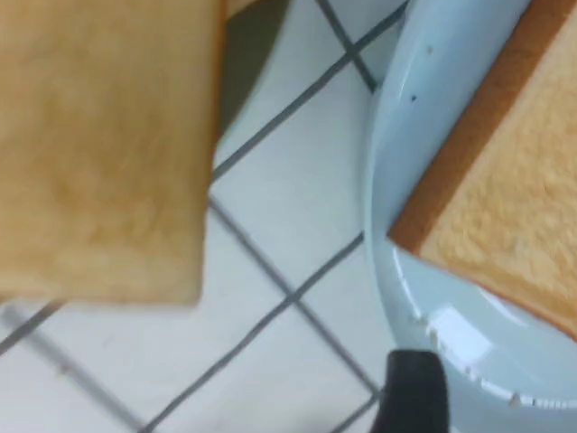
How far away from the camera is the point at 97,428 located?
0.19m

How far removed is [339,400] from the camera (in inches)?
8.22

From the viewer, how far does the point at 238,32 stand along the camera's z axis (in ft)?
0.49

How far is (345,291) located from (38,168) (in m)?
0.10

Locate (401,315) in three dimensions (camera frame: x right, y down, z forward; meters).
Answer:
(0.028, 0.025, 0.203)

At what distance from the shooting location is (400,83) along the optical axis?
182mm

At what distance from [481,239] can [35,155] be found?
4.39 inches

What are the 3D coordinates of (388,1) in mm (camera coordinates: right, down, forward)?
(22, -47, 178)

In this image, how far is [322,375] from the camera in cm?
20.4

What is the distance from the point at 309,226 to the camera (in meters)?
0.19

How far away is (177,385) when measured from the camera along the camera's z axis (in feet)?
0.62

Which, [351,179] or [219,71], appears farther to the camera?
[351,179]

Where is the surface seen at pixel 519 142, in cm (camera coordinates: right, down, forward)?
(5.2, -1.7, 18.2)

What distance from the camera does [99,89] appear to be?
0.11 meters

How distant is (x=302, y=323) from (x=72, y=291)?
8.7cm

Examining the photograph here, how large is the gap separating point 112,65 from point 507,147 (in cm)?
10.3

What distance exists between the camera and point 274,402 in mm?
202

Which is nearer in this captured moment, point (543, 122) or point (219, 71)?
point (219, 71)

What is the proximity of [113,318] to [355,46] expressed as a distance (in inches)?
3.12

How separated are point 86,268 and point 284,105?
7.2 cm
